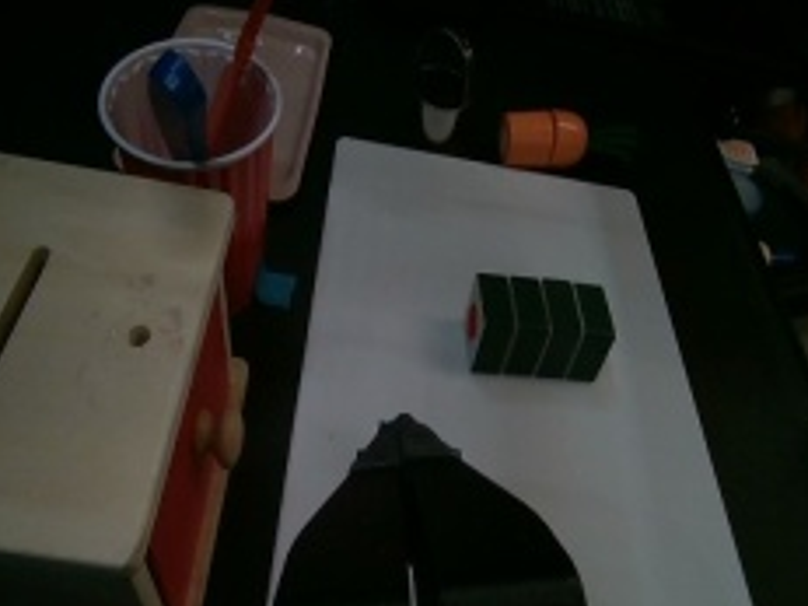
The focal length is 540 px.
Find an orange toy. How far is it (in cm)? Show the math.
Pixel: (550, 138)
Opposite edges: (501, 140), (585, 140)
Apparent size = 585 - 501 = 84 px
Actual size ≈ 7.9 cm
Depth = focal length * actual size / apparent size = 540 * 7.9 / 84 = 50.8 cm
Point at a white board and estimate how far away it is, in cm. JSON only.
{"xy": [428, 225], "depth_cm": 44.7}
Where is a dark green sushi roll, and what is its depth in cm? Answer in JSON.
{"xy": [540, 324], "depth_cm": 34.5}
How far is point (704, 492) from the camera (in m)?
0.344
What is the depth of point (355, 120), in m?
0.516
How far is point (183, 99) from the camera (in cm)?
27.8
